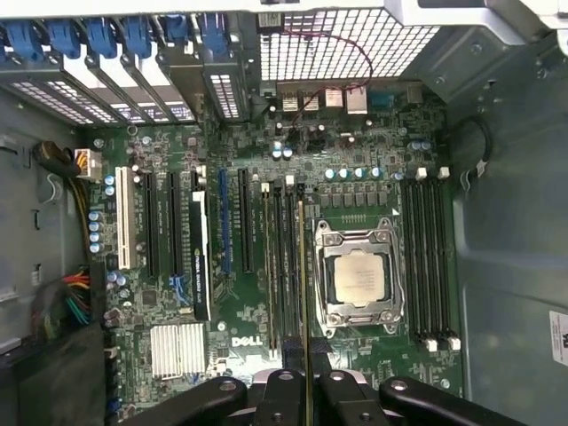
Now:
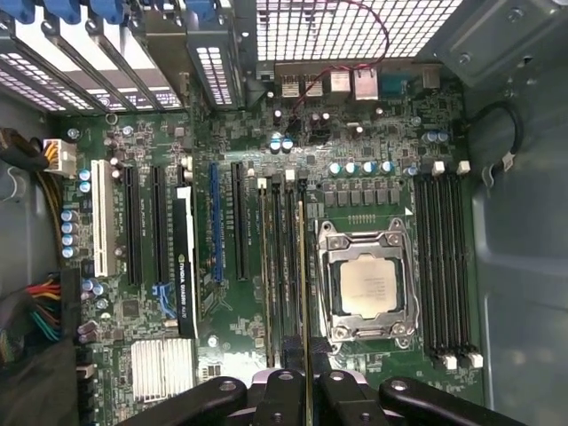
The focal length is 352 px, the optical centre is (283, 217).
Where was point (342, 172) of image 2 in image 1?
[336, 177]
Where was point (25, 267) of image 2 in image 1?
[60, 260]
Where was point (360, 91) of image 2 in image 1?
[352, 107]
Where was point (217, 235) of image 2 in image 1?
[226, 233]
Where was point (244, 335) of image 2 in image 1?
[249, 321]
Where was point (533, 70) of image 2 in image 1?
[499, 91]
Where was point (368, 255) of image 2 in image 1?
[359, 250]
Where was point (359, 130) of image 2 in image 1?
[351, 139]
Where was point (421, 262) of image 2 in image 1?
[406, 257]
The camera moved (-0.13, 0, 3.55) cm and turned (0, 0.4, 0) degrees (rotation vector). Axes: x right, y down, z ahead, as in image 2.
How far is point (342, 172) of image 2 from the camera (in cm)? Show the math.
In image 1: (336, 177)
Lens distortion: small
Corrected for the turn = (336, 177) rotated by (0, -0.4, 0) degrees = (333, 177)
Parallax in x = 333 - 342 = -9 px, too small to triangulate
Depth ≈ 27.7 cm
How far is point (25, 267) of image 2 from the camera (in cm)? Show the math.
In image 1: (60, 260)
Lens distortion: small
Corrected for the turn = (60, 260) rotated by (0, -0.4, 0) degrees = (57, 260)
Parallax in x = 57 - 25 = 32 px
Pixels from centre = 57 - 283 = -226 px
Depth = (focal length · move right - pixels from centre · move ahead) / parallax = (352 · (-0.13) - (-226) · 3.55) / 32 = (-45.76 - (-802.3)) / 32 = 756.54 / 32 = 23.6 cm
